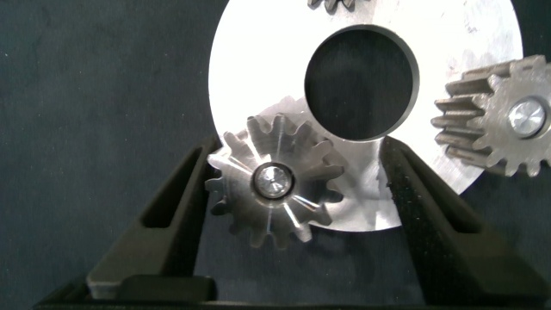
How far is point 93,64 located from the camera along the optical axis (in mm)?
138

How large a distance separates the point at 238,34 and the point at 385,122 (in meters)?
0.079

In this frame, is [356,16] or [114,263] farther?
[356,16]

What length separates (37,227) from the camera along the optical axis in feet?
0.500

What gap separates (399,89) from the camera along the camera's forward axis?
0.132 metres

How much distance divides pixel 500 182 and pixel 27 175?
246mm

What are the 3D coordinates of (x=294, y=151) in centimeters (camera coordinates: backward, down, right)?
(-9.8, -0.1, 0.7)

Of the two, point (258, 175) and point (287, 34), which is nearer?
point (258, 175)

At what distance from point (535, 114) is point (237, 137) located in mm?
108

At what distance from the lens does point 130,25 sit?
0.135 meters

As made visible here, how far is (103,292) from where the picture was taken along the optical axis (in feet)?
0.207

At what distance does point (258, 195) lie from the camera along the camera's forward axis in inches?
3.87

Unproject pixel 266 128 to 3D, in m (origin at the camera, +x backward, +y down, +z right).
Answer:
(-0.101, -0.009, -0.003)

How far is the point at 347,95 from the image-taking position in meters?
0.134

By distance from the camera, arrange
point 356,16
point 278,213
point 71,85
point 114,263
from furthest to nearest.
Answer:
point 71,85 → point 356,16 → point 278,213 → point 114,263

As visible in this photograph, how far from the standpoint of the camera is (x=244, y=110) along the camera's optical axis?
0.413 ft

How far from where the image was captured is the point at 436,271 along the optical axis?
3.11 inches

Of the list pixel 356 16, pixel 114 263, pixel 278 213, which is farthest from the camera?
pixel 356 16

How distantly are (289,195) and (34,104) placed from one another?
0.467 feet

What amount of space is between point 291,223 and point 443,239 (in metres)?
0.046

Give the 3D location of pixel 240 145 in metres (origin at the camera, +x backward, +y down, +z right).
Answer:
(-0.099, -0.003, -0.012)

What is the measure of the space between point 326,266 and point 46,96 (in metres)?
0.170

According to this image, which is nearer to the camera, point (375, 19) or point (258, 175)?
point (258, 175)
